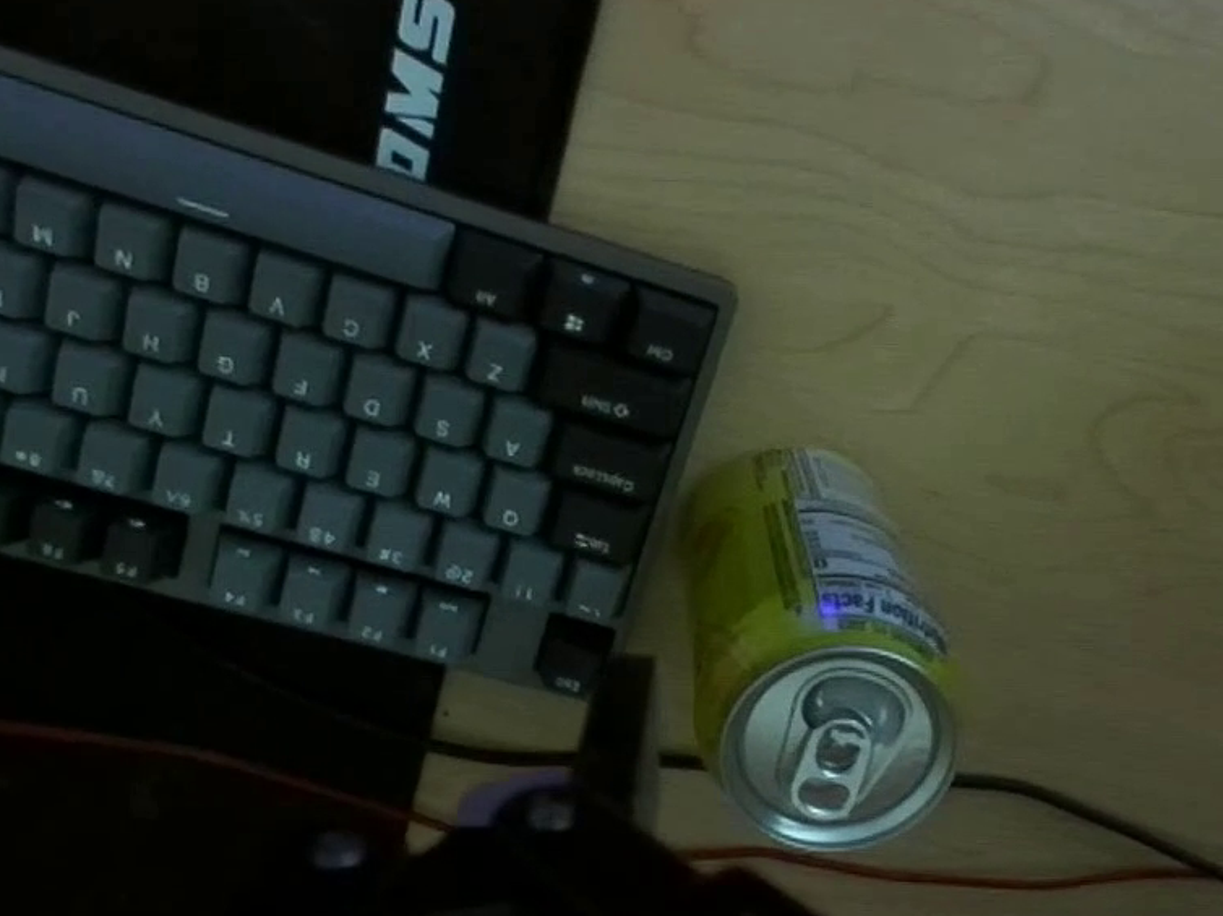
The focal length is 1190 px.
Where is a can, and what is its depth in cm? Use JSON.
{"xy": [819, 626], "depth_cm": 26.9}
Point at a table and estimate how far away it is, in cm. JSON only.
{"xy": [1108, 316], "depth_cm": 36.1}
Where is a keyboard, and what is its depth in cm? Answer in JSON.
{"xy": [216, 359], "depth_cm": 32.0}
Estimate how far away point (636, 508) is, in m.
0.347
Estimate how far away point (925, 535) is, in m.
0.386
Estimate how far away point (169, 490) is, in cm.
32.8
